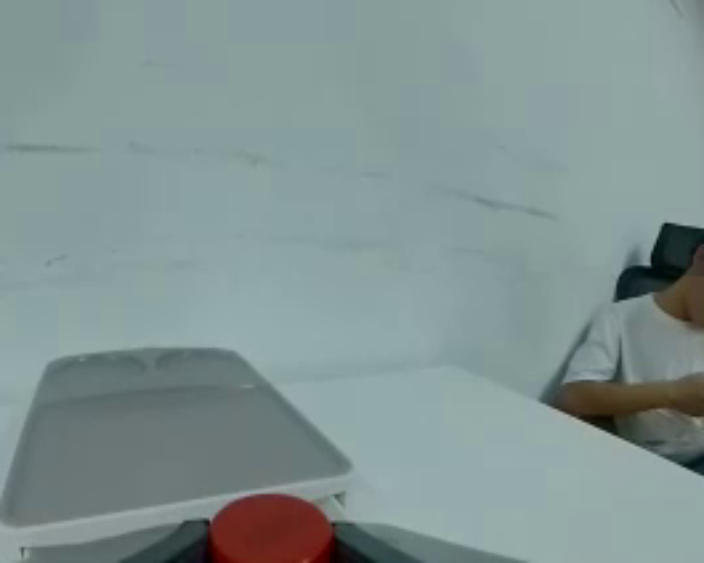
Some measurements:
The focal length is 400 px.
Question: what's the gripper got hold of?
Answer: something with a round red top

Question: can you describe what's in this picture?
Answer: a grey tray sits on a white table against a scuffed pale wall, with a round red object at the bottom edge and a person seated off to the right.

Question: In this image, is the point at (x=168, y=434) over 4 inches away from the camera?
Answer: Yes.

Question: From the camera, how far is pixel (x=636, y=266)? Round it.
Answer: Roughly 47 inches.

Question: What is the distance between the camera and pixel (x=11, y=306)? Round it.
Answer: Roughly 14 inches.

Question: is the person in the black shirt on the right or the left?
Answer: on the right, but the shirt is white

